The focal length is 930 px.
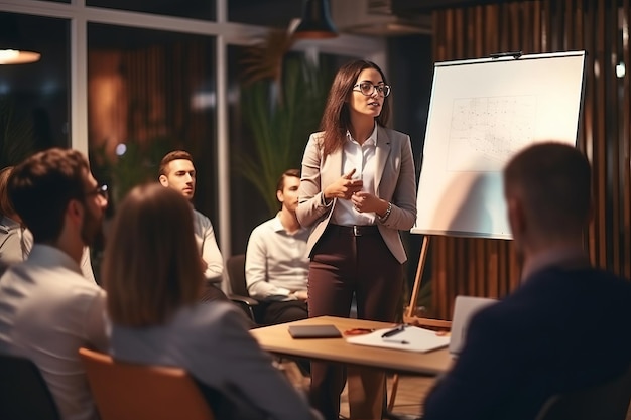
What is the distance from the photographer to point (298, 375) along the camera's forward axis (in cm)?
624

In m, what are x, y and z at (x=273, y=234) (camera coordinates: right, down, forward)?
(-0.26, 0.15, 5.77)

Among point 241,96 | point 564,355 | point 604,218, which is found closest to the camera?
point 564,355

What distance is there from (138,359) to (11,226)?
2.66 meters

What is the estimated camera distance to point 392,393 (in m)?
4.97

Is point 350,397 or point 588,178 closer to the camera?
point 588,178

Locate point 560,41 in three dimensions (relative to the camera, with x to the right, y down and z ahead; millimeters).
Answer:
(1594, -1094, 6023)

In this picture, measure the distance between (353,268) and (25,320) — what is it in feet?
5.96

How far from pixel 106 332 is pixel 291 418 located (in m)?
0.55

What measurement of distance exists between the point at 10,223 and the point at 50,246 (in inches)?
88.6

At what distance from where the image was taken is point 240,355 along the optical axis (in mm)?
2191

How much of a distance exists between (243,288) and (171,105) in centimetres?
180

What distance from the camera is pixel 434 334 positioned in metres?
3.07

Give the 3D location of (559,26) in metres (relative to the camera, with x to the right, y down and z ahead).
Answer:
(1.58, -1.19, 6.01)

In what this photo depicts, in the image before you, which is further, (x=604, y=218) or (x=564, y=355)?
(x=604, y=218)

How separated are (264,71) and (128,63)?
105cm

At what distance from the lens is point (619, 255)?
5.96 metres

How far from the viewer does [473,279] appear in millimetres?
6434

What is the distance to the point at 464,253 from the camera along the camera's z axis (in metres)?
6.52

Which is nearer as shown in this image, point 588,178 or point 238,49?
point 588,178

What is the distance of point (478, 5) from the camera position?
638cm

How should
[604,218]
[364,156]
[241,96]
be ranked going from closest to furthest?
[364,156] < [604,218] < [241,96]

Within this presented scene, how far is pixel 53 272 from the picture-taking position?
251cm
